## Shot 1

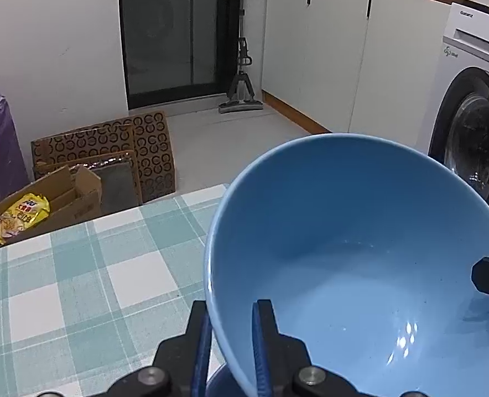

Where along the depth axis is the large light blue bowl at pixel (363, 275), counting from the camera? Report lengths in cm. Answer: About 20.9 centimetres
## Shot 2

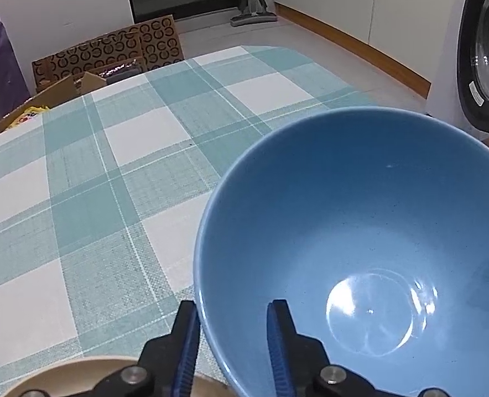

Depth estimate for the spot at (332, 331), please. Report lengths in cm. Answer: About 17.7 centimetres
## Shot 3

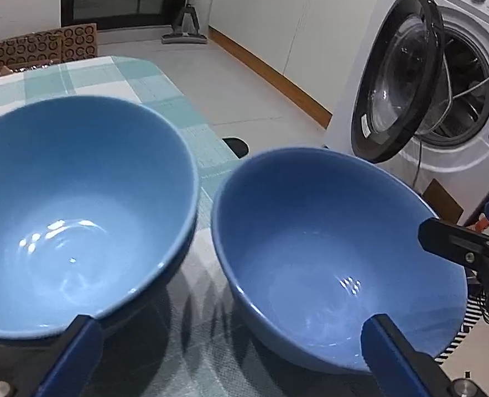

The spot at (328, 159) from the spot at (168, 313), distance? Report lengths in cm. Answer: About 16.3 centimetres
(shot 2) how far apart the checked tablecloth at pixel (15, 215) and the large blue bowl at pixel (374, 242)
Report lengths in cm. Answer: About 31.1 centimetres
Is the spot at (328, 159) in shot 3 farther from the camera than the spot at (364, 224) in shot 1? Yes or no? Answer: Yes
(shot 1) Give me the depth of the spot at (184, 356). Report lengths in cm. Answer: About 8.3 centimetres
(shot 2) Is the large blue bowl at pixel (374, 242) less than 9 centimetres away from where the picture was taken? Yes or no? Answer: No
